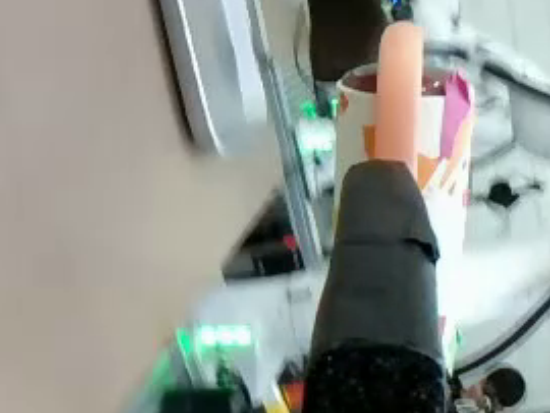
(1) What's the camera's distance to the lint roller seen at (377, 346)? Use a full sentence.
Solution: The camera sees the lint roller seen at (377, 346) at a depth of 0.095 metres.
(2) The point at (29, 119) further away than the point at (351, 308)? Write 1 for yes and 0 for no.
Solution: 1
(3) Tell me how far into the scene the point at (45, 304) sits, measured from the camera. Tell me briefly.
Solution: The point at (45, 304) sits 0.444 metres from the camera.
(4) How far from the camera would you say the point at (11, 202) is? Use a full sentence.
Solution: The distance between the lens and the point at (11, 202) is 0.427 metres.
(5) How far apart, point to point, are the lint roller seen at (377, 346) and the point at (45, 304)? Use a full sentence.
Solution: The direct distance between the lint roller seen at (377, 346) and the point at (45, 304) works out to 0.386 metres.
(6) If you measured from the camera, would the point at (13, 383) or the point at (229, 251) be closer? Use a full sentence.
Solution: In the depth comparison of the point at (13, 383) and the point at (229, 251), the closer one is the point at (13, 383).
(7) What depth would a depth sensor at the camera report for the point at (357, 249)? Use a full sentence.
Solution: From where the picture was taken, the point at (357, 249) is about 0.122 metres away.
